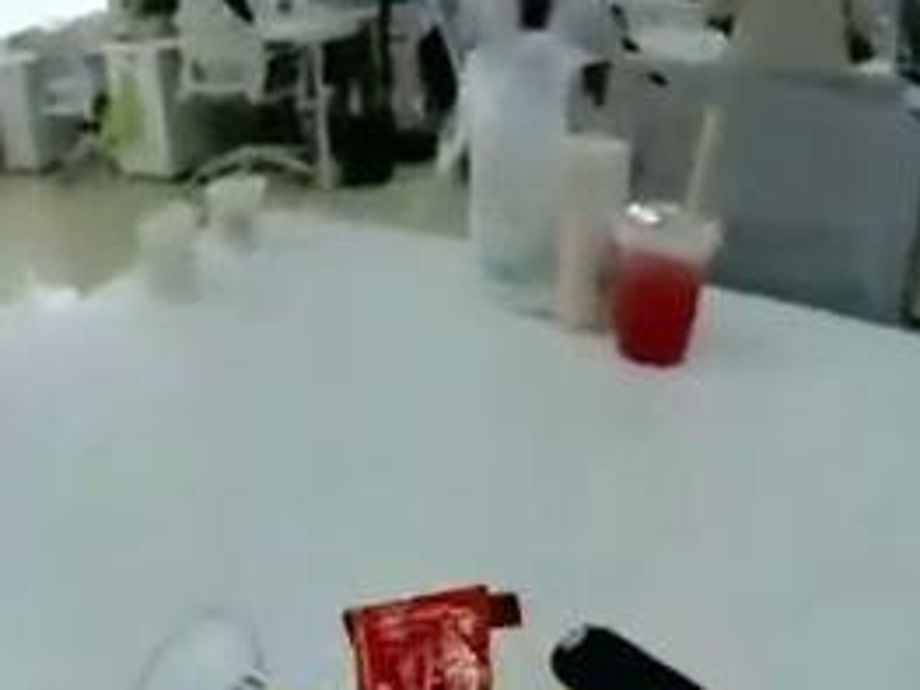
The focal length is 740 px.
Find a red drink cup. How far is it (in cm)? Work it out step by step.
Location: (666, 250)
Edge pixels: (632, 358), (674, 209)
Size in pixels = sqrt((674 - 632)^2 + (358 - 209)^2) = 155 px
Real size ≈ 13.3 cm
Depth = focal length * real size / size in pixels = 740 * 13.3 / 155 = 63.5 cm
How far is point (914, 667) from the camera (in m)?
0.34
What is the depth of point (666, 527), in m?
0.46
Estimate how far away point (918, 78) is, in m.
2.21
